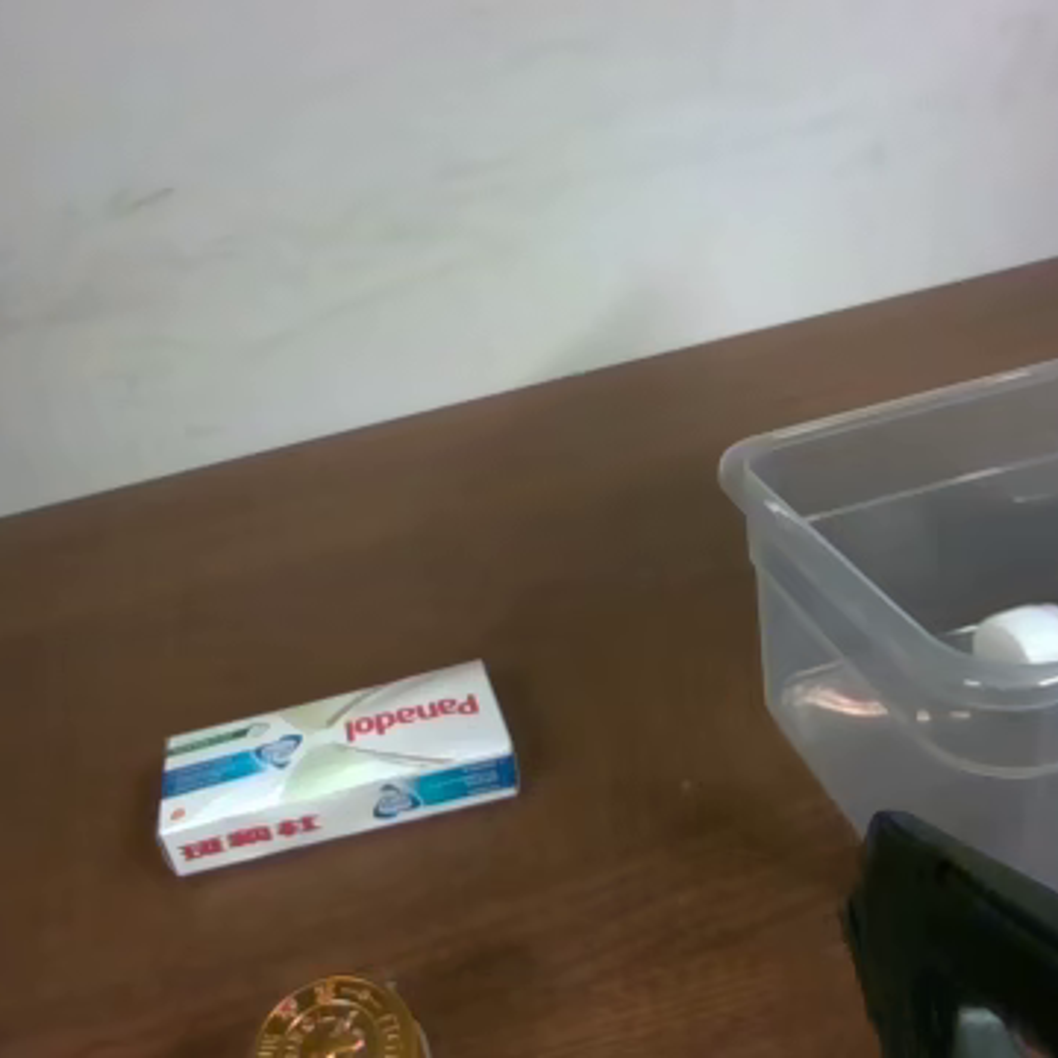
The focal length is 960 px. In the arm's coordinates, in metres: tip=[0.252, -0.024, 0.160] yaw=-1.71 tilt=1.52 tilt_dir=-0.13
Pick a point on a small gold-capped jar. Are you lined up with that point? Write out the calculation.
Small gold-capped jar: at (348, 1009)
Spot straight below the gripper: below the image
Error right in the image ≈ -0.035 m
Error up in the image ≈ 0.069 m
Image right, in the arm's axes = (cos(yaw), sin(yaw)) = (cos(-1.71), sin(-1.71)) = (-0.139, -0.990)
Image up, in the arm's axes = (-sin(yaw), cos(yaw)) = (0.990, -0.139)
Move = error right * image right + error up * image up = -0.035 * (-0.139, -0.990) + 0.069 * (0.990, -0.139) = (0.073, 0.025) m
Goal = tip + move = (0.252, -0.024) + (0.073, 0.025) = (0.325, 0.001) m
Length of the move = sqrt(0.073^2 + 0.025^2) = 0.077 m
Lined up (within 0.02 m)? 0.077 >= 0.02, so no
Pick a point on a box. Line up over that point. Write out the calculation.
Box: at (374, 759)
Spot straight below the gripper: below the image
Error right in the image ≈ -0.037 m
Error up in the image ≈ 0.181 m
Image right, in the arm's axes = (cos(yaw), sin(yaw)) = (cos(-1.71), sin(-1.71)) = (-0.139, -0.990)
Image up, in the arm's axes = (-sin(yaw), cos(yaw)) = (0.990, -0.139)
Move = error right * image right + error up * image up = -0.037 * (-0.139, -0.990) + 0.181 * (0.990, -0.139) = (0.184, 0.011) m
Goal = tip + move = (0.252, -0.024) + (0.184, 0.011) = (0.436, -0.013) m
Length of the move = sqrt(0.184^2 + 0.011^2) = 0.184 m
Lined up to begin with (within 0.02 m)? 0.184 >= 0.02, so no
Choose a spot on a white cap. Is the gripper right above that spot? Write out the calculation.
White cap: at (1033, 633)
Spot straight below the gripper: below the image
Error right in the image ≈ 0.170 m
Error up in the image ≈ 0.168 m
Image right, in the arm's axes = (cos(yaw), sin(yaw)) = (cos(-1.71), sin(-1.71)) = (-0.139, -0.990)
Image up, in the arm's axes = (-sin(yaw), cos(yaw)) = (0.990, -0.139)
Move = error right * image right + error up * image up = 0.170 * (-0.139, -0.990) + 0.168 * (0.990, -0.139) = (0.143, -0.192) m
Goal = tip + move = (0.252, -0.024) + (0.143, -0.192) = (0.395, -0.216) m
Length of the move = sqrt(0.143^2 + (-0.192)^2) = 0.239 m
Lined up (within 0.02 m)? 0.239 >= 0.02, so no
